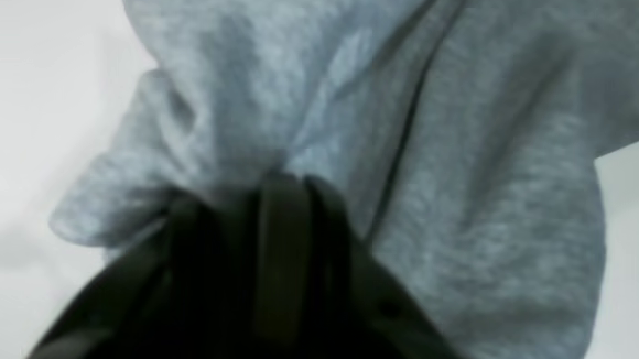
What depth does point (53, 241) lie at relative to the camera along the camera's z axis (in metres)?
0.265

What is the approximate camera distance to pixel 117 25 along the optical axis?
26.5 centimetres

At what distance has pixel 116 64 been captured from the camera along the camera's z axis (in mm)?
265

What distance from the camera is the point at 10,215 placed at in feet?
0.867

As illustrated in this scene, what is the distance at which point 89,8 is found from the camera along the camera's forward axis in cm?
26.5
